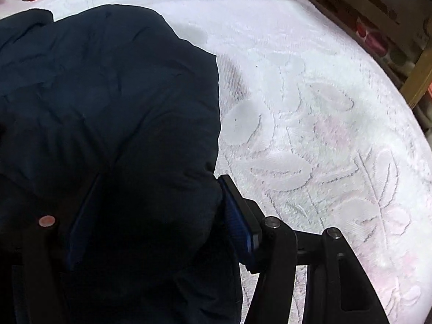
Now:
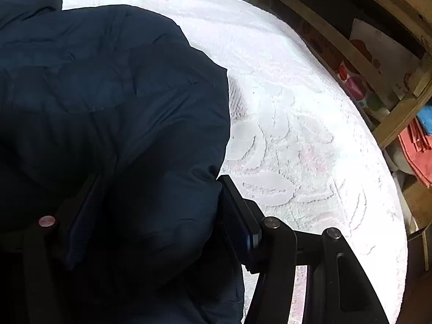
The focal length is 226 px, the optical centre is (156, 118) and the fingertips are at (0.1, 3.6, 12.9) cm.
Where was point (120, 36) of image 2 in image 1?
[103, 38]
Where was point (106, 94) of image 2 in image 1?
[94, 99]
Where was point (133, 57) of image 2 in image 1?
[117, 57]
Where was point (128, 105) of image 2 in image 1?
[115, 107]
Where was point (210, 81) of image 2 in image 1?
[194, 71]
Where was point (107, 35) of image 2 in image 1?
[91, 39]
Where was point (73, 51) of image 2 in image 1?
[62, 62]
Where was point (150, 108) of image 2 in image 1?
[137, 107]
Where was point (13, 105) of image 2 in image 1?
[14, 126]
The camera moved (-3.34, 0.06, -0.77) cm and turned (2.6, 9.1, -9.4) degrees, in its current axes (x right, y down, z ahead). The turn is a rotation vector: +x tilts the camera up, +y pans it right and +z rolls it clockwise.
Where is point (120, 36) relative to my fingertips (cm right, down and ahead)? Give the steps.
Match in image 1: (103, 38)
Lens distortion: small
Without the rotation = (103, 38) rotated by (-2.6, -9.1, 9.4) degrees = (78, 35)
Disparity in x = 78 - 120 = -42 px
Pixels from centre = 78 - 156 = -78 px
Depth = (focal length × move right - pixels from centre × move ahead) / disparity = (226 × (-3.34) - (-78) × (-0.77)) / (-42) = (-754.84 - 60.06) / (-42) = -814.9 / (-42) = 19.4 cm
Right of the camera ≈ -3.3 cm
Down from the camera ≈ -7.5 cm
From the fingertips = (right, down, depth) - fingertips = (-3.3, -7.5, 19.4) - (0.1, 3.6, 12.9) = (-3.4, -11.1, 6.5) cm
Is that point where the fingertips would close? no
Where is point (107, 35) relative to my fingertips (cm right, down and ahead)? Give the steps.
Match in image 1: (91, 39)
Lens distortion: small
Without the rotation = (91, 39) rotated by (-2.6, -9.1, 9.4) degrees = (65, 33)
Disparity in x = 65 - 107 = -42 px
Pixels from centre = 65 - 156 = -91 px
Depth = (focal length × move right - pixels from centre × move ahead) / disparity = (226 × (-3.34) - (-91) × (-0.77)) / (-42) = (-754.84 - 70.07) / (-42) = -824.91 / (-42) = 19.6 cm
Right of the camera ≈ -4.5 cm
Down from the camera ≈ -7.7 cm
From the fingertips = (right, down, depth) - fingertips = (-4.5, -7.7, 19.6) - (0.1, 3.6, 12.9) = (-4.6, -11.3, 6.7) cm
Is that point where the fingertips would close? no
